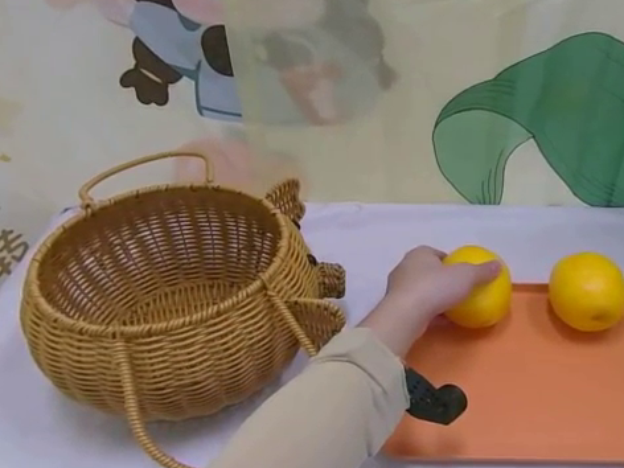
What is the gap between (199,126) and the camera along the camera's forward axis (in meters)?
0.73

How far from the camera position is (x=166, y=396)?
1.640ft

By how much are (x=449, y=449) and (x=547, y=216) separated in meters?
0.38

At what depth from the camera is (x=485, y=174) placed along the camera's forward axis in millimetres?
720

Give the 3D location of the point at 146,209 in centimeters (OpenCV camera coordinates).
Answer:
(-15.7, -2.8, 64.9)

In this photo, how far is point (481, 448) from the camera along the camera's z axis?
19.70 inches

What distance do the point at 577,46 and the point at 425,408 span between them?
420 millimetres

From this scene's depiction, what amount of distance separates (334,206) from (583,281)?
33.4 centimetres

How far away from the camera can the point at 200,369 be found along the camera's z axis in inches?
19.37

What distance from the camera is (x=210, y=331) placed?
1.584ft

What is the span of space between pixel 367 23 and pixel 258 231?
0.26 m

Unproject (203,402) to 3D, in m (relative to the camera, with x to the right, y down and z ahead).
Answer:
(-0.081, 0.145, 0.515)

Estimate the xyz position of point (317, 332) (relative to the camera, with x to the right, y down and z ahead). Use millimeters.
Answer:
(6, 86, 501)

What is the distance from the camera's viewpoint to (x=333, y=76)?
65.1cm

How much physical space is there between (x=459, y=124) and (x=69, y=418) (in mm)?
487

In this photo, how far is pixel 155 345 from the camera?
1.564ft

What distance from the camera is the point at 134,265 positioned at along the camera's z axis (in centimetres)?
67.9
